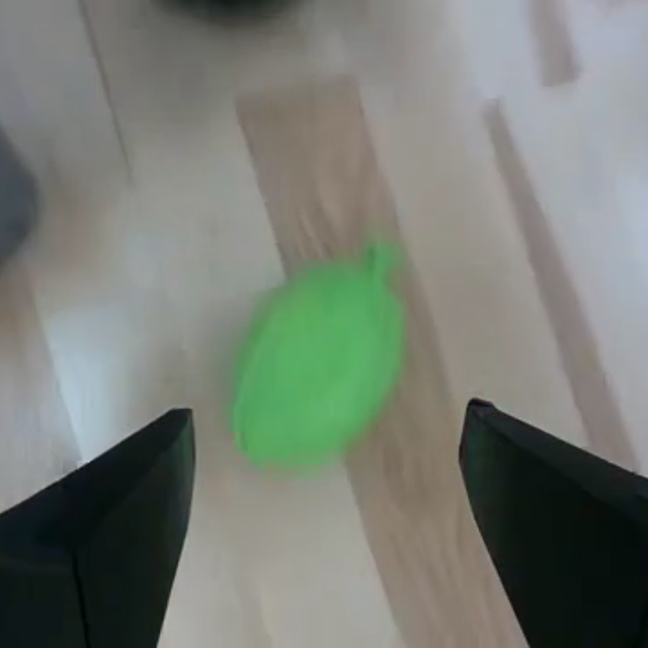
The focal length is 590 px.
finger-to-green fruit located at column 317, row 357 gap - 5.3 cm
